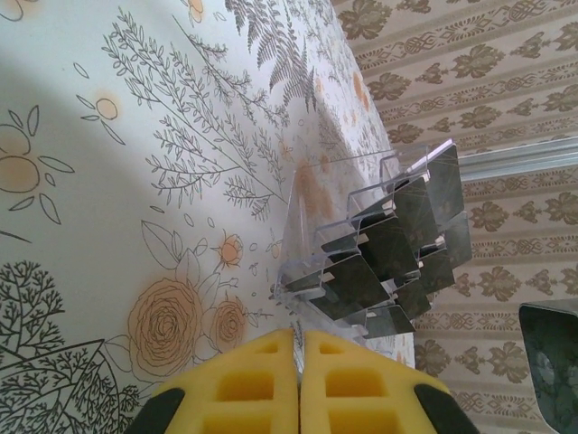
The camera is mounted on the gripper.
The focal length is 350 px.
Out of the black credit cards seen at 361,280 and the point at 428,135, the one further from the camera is the point at 428,135.
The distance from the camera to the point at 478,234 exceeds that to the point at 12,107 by 61.9 centimeters.
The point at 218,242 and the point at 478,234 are 68.6 centimeters apart.
